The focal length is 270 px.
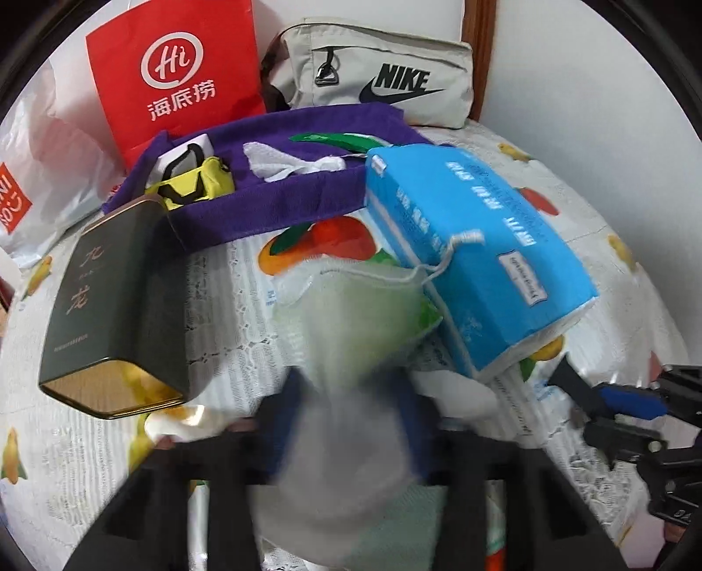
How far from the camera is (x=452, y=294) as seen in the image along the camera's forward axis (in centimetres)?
11.9

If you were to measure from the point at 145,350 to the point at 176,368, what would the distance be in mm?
29

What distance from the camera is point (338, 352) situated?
0.372 feet

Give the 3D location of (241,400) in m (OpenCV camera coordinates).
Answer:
(-0.054, 0.049, 0.126)

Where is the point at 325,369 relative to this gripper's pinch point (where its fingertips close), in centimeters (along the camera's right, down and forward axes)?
(-0.9, -0.7, -1.8)

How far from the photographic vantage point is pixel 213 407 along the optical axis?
12.2cm

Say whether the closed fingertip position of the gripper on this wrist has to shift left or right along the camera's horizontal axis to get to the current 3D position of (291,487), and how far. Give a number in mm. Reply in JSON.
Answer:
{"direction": "left", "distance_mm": 24}

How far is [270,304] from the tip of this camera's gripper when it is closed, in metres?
0.064

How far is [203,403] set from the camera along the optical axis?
123 mm

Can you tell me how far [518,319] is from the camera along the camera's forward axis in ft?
0.293

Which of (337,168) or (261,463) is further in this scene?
(337,168)

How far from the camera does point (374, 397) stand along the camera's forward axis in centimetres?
11.9

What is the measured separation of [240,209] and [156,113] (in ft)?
0.864

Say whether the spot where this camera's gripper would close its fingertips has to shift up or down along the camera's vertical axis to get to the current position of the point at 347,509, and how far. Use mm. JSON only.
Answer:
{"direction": "down", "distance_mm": 55}

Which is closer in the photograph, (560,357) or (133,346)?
(133,346)

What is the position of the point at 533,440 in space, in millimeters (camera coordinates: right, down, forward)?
(103, 74, 108)

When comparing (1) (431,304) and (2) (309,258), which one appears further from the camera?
(2) (309,258)

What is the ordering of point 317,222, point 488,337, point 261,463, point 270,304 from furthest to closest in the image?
point 317,222 > point 270,304 > point 488,337 > point 261,463

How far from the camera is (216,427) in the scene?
117 mm

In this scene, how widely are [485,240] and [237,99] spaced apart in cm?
36.4

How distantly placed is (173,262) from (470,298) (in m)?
0.168

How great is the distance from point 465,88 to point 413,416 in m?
0.495

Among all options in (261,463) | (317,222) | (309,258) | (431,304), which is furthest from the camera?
(317,222)

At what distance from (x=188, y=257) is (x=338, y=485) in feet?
0.598

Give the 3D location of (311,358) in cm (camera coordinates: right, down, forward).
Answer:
(-1.5, 2.3, 11.5)

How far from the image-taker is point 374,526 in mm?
90

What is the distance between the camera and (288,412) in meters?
0.086
